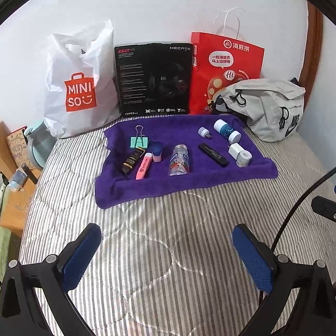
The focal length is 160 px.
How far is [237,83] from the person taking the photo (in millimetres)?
363

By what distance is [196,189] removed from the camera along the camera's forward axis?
0.997 feet

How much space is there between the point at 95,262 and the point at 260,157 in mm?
394

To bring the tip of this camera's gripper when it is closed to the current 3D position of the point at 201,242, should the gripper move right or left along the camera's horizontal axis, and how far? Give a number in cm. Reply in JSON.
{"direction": "right", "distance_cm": 5.5}

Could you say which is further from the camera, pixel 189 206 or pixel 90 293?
pixel 189 206

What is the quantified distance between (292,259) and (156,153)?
1.154 ft

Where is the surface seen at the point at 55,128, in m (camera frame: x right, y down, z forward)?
(-0.341, -0.127, 0.384)

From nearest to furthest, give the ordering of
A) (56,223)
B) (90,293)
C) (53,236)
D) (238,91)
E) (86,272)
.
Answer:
(90,293) → (86,272) → (53,236) → (56,223) → (238,91)

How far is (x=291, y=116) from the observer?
1.206 feet

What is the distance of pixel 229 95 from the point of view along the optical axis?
1.297 ft

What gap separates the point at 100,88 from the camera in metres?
0.345

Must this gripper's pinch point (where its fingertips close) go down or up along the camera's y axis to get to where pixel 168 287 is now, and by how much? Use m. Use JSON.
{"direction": "down", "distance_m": 0.130}

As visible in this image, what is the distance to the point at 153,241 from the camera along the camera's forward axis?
0.767ft

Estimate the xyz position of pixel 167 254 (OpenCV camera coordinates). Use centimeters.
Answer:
(-0.1, 13.3, 22.0)

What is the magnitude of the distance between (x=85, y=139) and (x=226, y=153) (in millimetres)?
391

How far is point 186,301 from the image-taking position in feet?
0.550

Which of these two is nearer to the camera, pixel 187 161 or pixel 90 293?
pixel 90 293

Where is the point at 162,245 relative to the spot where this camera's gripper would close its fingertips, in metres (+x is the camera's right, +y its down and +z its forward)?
(-0.007, 0.078, 0.102)

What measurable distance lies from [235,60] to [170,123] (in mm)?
276

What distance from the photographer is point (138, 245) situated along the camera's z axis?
0.229 meters

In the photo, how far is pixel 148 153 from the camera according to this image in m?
0.347

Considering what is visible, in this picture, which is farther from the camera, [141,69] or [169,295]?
[141,69]

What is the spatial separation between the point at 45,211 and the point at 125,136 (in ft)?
0.881

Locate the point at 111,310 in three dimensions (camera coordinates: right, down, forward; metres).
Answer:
(-0.085, 0.209, 0.152)

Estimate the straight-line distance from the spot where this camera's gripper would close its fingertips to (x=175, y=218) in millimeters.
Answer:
144

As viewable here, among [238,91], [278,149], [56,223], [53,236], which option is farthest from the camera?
[278,149]

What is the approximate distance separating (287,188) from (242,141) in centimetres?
17.1
